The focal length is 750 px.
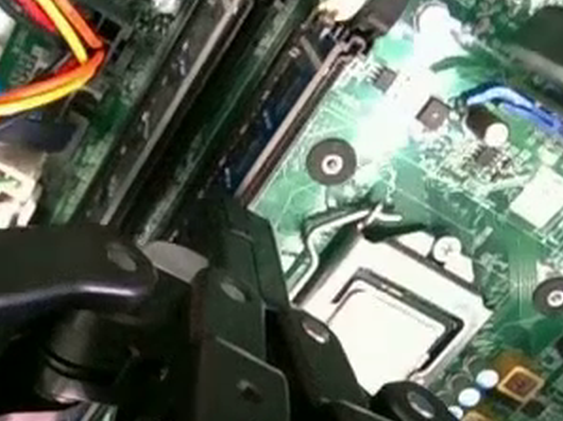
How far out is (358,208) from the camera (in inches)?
7.63

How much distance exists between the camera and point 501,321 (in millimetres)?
214

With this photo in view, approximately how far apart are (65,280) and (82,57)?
5.5cm

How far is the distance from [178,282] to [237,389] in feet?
0.125

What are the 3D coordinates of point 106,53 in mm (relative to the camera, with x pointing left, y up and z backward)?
(36, 32, -155)

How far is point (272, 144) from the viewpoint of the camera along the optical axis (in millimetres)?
170

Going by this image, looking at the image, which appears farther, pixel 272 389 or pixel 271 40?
pixel 271 40

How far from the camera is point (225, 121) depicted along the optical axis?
6.90 inches

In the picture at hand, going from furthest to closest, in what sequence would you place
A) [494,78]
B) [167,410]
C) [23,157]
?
[494,78], [23,157], [167,410]

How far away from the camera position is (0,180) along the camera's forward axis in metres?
0.154

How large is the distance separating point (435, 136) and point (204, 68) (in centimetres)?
6.1

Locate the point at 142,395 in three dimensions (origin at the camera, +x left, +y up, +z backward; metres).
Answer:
(0.020, -0.027, -0.108)

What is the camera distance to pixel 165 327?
11.5 centimetres

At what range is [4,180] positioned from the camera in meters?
0.154

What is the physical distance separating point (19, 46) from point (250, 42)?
0.172ft

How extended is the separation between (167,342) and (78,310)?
15 mm

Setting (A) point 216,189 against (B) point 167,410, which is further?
(A) point 216,189

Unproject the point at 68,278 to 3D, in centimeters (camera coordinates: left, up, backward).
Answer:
(3.0, -0.9, -10.3)

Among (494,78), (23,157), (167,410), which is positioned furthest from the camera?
(494,78)

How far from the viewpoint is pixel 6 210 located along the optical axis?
0.158 metres

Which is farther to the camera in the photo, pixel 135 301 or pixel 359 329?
pixel 359 329

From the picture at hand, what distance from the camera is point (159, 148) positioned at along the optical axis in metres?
0.169

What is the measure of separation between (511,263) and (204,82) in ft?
0.318
